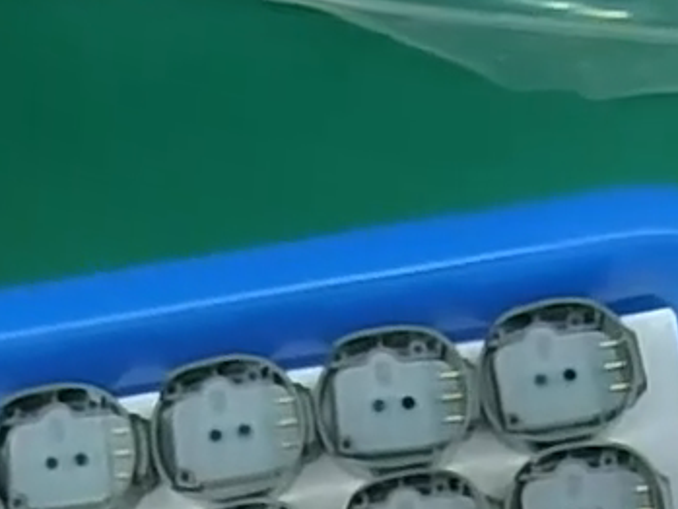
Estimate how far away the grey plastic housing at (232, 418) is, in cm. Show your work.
Opposite edges: (154, 427), (310, 427)
True size ≈ 2.8 cm
Apparent size = 310 - 154 = 156 px
Focal length ≈ 1190 px
Depth = focal length * true size / apparent size = 1190 * 2.8 / 156 = 21.4 cm
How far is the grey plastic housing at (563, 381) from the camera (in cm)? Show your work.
Opposite edges: (483, 372), (644, 372)
True size ≈ 2.9 cm
Apparent size = 644 - 483 = 161 px
Depth = focal length * true size / apparent size = 1190 * 2.9 / 161 = 21.4 cm
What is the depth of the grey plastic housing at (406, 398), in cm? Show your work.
Opposite edges: (318, 399), (475, 399)
True size ≈ 2.8 cm
Apparent size = 475 - 318 = 157 px
Depth = focal length * true size / apparent size = 1190 * 2.8 / 157 = 21.2 cm
